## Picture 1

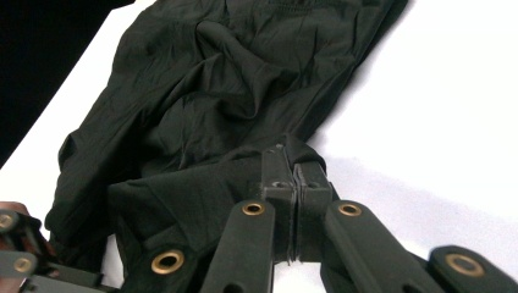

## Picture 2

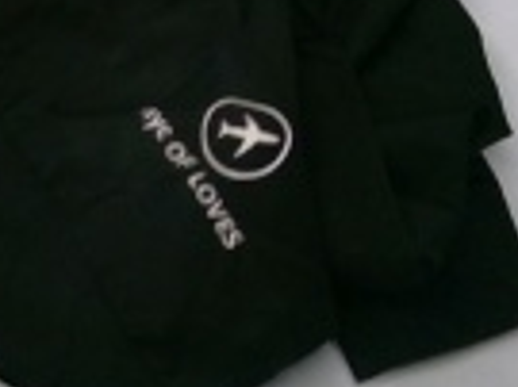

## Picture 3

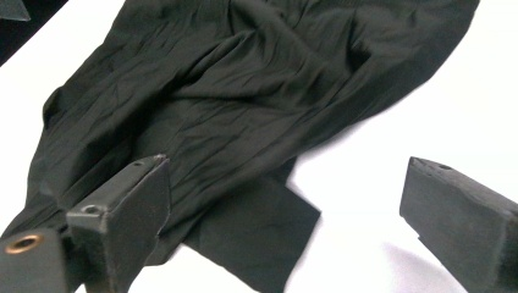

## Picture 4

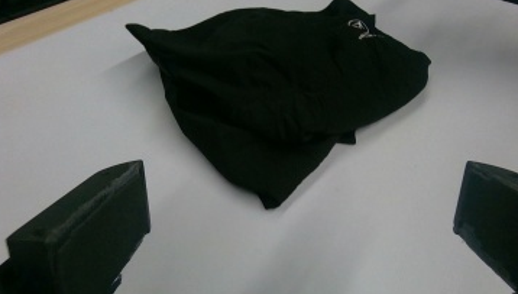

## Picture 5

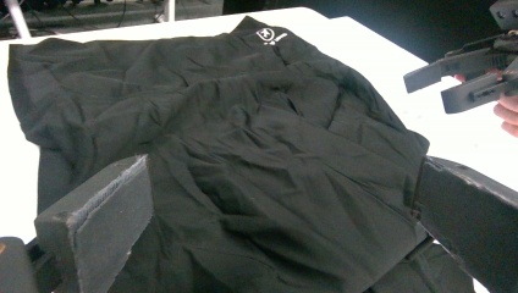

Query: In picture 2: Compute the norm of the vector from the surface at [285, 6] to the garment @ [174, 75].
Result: about 4.2 centimetres
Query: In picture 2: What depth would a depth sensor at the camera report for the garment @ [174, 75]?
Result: about 21.9 centimetres
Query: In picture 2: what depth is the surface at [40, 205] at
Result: about 20.9 centimetres
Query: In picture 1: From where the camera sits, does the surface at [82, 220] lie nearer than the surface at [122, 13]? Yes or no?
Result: yes
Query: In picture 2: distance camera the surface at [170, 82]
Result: about 21.8 centimetres
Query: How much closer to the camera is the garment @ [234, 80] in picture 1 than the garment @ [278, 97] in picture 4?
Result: 4.0 centimetres
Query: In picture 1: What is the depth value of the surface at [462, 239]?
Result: about 9.2 centimetres
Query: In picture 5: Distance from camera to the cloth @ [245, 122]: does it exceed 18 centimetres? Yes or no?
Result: yes
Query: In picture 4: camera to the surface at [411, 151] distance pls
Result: about 25.6 centimetres
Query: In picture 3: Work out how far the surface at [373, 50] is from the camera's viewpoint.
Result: about 15.3 centimetres
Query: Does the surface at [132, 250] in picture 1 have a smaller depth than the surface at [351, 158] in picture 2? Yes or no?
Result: yes
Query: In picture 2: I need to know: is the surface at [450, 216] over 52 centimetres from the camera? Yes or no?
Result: no
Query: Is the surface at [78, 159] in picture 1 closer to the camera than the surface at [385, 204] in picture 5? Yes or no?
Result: no
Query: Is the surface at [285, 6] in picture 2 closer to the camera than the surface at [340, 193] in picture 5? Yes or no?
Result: no
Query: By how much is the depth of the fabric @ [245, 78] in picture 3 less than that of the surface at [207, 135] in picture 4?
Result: 4.1 centimetres
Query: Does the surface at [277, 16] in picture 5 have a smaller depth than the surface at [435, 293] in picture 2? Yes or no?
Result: no
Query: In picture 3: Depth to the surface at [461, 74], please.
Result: about 13.8 centimetres
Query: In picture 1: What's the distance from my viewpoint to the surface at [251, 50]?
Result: about 18.6 centimetres
